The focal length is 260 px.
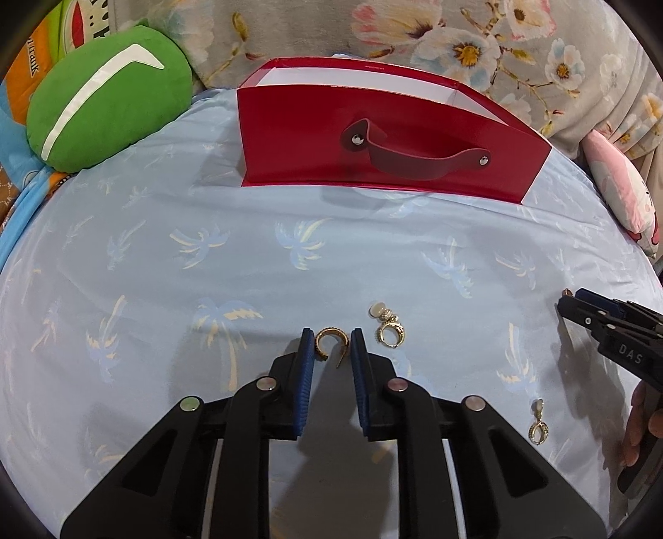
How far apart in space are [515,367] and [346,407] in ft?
0.365

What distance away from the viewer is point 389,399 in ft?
0.240

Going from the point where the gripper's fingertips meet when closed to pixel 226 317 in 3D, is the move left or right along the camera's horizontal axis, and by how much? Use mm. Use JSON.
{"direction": "left", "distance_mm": 59}

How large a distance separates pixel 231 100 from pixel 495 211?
41.8cm

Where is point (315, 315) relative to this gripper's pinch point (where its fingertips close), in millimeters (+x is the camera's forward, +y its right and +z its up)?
(9, -9, 9)

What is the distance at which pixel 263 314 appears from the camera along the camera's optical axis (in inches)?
5.41

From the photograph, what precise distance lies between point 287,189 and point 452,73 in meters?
0.524

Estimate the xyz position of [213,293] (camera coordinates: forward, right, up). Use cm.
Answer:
(14.3, -7.2, -1.5)

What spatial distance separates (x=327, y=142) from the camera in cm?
19.1

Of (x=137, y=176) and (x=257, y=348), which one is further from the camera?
(x=137, y=176)

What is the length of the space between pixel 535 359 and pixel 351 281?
0.143 metres

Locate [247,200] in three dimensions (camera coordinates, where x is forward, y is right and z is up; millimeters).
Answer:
(200, -70, 57)

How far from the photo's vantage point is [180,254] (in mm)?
159

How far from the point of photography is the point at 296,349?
12.7cm

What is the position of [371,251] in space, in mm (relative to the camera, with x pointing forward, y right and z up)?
(174, 27, 12)

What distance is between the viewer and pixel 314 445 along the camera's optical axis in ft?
0.316

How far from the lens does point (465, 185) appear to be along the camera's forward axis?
23.0cm

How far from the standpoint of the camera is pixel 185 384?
106mm

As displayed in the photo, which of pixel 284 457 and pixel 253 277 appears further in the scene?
pixel 253 277

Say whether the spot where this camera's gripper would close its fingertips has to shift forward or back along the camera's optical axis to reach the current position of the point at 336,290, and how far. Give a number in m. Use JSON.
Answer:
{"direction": "forward", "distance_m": 0.021}

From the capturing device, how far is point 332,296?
14.9cm

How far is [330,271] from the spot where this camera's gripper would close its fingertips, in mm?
45

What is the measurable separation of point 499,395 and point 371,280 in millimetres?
110

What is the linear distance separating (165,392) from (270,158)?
19.0cm

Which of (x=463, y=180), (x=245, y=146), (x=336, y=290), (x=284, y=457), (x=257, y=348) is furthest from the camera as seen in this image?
(x=463, y=180)

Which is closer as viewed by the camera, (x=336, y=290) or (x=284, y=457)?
(x=284, y=457)

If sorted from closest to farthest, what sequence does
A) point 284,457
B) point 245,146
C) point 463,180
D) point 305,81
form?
point 284,457
point 245,146
point 463,180
point 305,81
